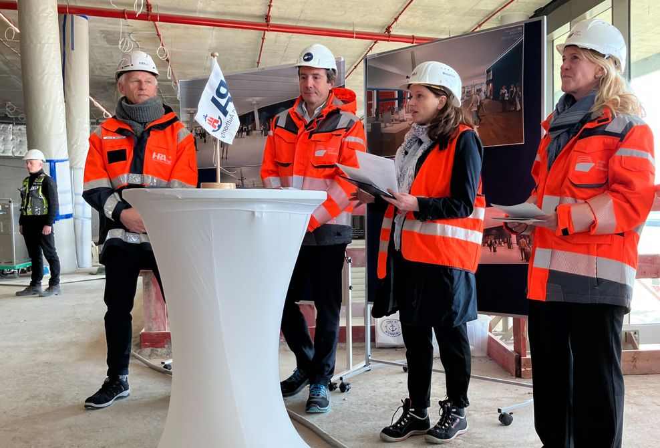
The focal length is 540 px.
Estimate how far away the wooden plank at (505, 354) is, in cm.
344.3
